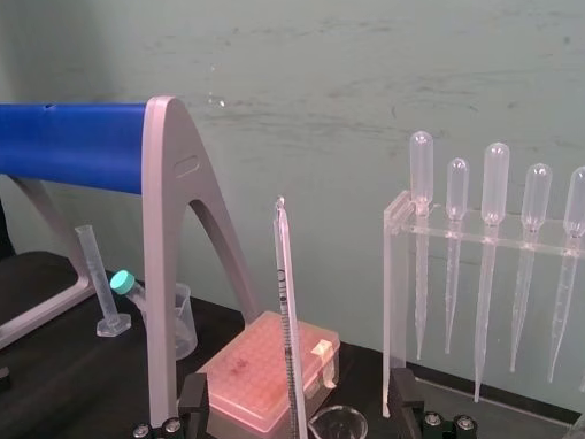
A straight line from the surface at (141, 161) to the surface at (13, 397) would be 0.302 m long.
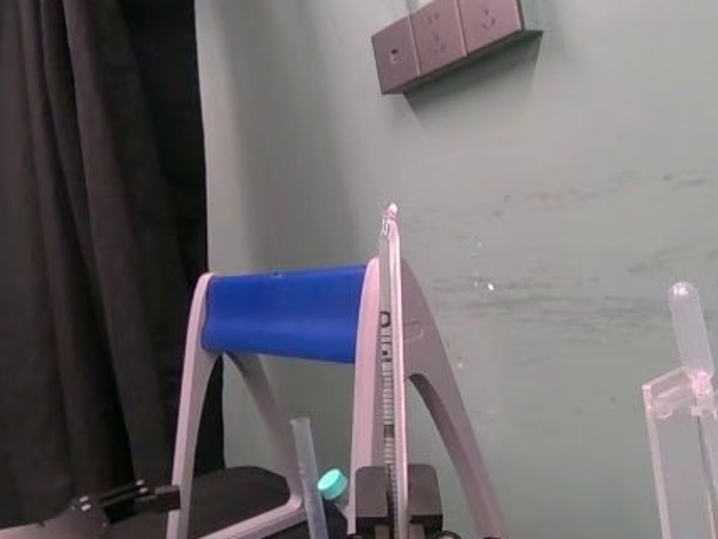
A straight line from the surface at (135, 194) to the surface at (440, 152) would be 0.472 m long.
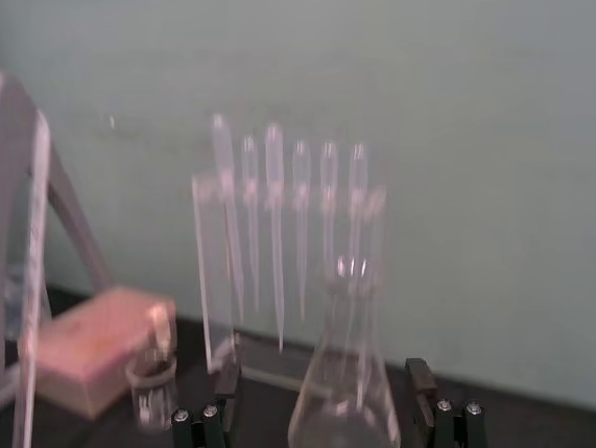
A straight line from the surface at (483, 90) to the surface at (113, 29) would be 0.611 m long.
